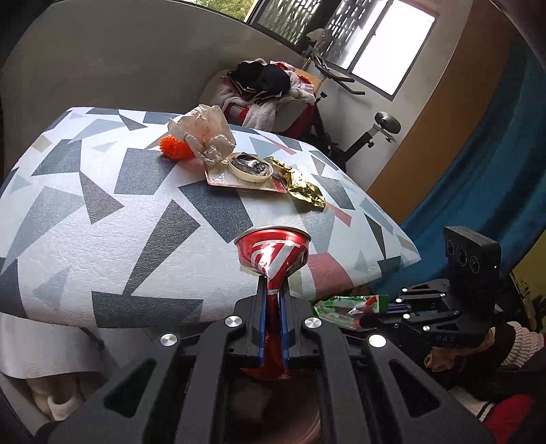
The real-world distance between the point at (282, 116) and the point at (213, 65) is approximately 0.59 meters.
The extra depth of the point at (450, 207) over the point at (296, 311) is 0.61 meters.
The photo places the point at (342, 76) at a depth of 1.39 meters.
